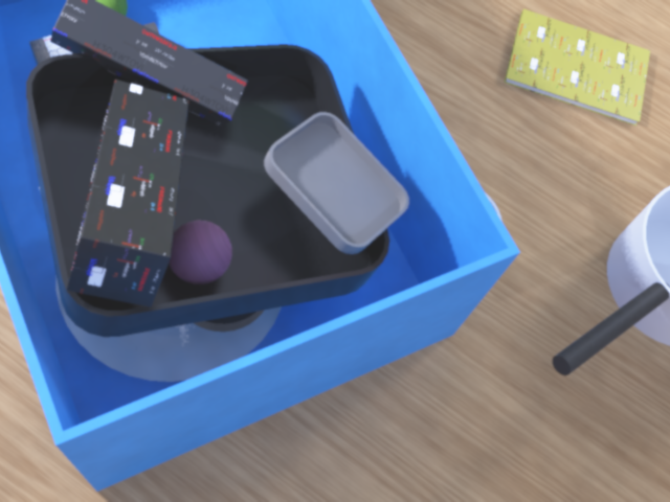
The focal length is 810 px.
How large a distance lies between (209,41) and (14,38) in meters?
0.23

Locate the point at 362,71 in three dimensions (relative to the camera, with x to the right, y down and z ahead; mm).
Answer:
(29, -188, 846)

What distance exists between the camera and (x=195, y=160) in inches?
31.15

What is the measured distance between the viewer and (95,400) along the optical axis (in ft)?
2.65

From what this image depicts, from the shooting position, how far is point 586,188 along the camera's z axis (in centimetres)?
99.7

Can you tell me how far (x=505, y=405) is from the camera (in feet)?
2.84

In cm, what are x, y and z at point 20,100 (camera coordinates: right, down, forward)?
(-36.3, -17.3, 94.0)

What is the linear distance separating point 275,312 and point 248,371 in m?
0.22

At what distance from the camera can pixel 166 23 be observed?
1.01 metres

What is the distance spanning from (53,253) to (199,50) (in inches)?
9.70

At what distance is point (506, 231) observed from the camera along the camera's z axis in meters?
0.70

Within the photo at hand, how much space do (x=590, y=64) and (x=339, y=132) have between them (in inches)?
18.08

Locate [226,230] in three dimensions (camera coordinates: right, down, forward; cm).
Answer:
(-10.3, -1.9, 76.8)

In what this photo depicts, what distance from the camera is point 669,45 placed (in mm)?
1115

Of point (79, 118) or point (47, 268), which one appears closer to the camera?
point (79, 118)

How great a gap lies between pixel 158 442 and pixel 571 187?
0.58 metres

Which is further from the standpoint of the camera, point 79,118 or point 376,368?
point 376,368

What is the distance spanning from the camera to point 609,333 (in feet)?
2.60

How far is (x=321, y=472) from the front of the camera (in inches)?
31.92

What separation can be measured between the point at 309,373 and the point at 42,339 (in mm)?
239
